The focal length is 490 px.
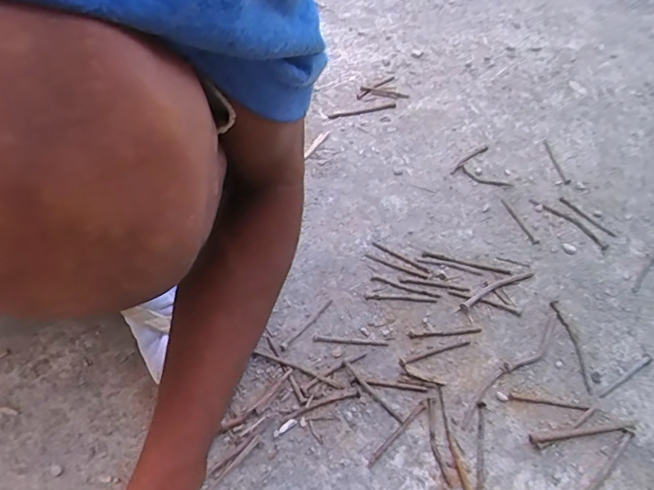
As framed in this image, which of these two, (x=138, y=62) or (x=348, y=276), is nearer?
(x=138, y=62)

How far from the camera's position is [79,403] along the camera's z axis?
43.9cm

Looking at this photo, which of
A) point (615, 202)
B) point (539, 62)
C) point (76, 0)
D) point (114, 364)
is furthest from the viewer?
point (539, 62)

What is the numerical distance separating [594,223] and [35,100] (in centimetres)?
61.5

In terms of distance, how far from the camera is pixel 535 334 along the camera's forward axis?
499 mm

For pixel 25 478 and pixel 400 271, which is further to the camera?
pixel 400 271

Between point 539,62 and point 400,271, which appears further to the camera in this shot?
point 539,62

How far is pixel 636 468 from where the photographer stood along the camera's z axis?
0.419 meters

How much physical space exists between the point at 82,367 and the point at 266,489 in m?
0.208

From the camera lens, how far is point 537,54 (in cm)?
80.6

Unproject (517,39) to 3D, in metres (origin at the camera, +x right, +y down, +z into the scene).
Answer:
(0.323, -0.348, 0.822)

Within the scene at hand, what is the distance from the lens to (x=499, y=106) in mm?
731

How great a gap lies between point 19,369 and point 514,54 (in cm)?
79.6

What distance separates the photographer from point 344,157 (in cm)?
63.6

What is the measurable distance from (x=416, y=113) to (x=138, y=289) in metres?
0.596

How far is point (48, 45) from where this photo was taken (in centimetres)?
12.5

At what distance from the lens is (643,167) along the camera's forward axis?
2.170 feet

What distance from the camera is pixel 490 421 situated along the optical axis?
44.1cm

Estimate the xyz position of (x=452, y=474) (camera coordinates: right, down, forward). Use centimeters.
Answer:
(10.6, 19.5, 41.1)

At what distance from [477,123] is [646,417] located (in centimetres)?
41.4

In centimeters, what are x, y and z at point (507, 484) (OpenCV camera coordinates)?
(15.3, 20.3, 41.0)

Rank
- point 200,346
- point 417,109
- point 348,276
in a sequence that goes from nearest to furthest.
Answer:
point 200,346 → point 348,276 → point 417,109

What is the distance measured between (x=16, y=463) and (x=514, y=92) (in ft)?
2.499
